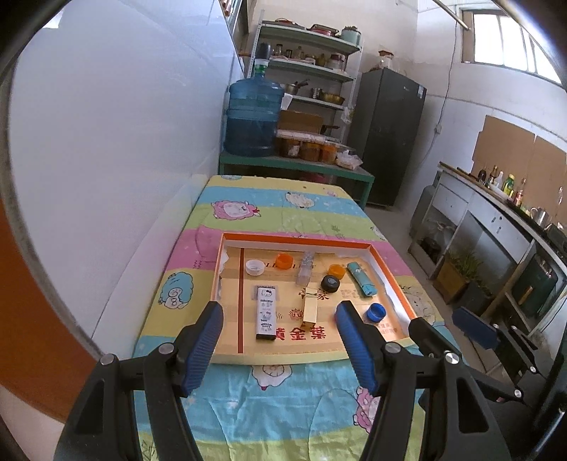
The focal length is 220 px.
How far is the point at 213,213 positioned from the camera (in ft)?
1.62

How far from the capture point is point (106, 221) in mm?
165

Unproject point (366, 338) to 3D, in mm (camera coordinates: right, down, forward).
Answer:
(37, 39, 83)

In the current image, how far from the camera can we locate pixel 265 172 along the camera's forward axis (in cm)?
154.3

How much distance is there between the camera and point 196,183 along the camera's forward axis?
541 millimetres

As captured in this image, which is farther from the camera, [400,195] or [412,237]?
[400,195]

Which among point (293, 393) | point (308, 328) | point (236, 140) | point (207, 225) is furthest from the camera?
point (236, 140)

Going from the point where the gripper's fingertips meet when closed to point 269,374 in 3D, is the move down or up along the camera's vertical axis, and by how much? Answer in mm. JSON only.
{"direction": "down", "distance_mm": 109}

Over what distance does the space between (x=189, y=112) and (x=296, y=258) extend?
0.38 meters

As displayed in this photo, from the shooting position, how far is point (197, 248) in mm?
383

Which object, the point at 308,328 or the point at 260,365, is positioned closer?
the point at 260,365

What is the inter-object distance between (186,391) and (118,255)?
20.4 cm

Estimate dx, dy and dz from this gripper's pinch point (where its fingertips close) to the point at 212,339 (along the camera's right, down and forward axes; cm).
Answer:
(-3.4, 1.1, -3.2)

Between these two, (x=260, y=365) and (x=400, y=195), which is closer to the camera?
(x=260, y=365)

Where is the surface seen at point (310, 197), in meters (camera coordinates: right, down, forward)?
(0.094, -0.155, 0.667)

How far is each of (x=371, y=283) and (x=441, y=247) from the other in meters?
1.38

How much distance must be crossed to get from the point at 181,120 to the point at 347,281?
43.4cm

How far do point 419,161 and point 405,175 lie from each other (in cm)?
25.5

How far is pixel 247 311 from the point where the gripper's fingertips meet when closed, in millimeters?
171

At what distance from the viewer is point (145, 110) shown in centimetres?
19.5

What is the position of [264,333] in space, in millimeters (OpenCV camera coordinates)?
(-20, 105, 251)

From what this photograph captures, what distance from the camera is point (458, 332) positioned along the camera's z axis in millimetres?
898

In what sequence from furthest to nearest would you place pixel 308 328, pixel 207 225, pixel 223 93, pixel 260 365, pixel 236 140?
1. pixel 236 140
2. pixel 223 93
3. pixel 207 225
4. pixel 308 328
5. pixel 260 365

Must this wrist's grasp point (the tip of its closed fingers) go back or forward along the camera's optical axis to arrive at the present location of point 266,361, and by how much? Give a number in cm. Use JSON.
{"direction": "forward", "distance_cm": 8.9}

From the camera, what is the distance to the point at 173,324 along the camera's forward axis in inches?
9.78

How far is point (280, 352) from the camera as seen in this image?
246mm

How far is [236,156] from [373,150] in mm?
1491
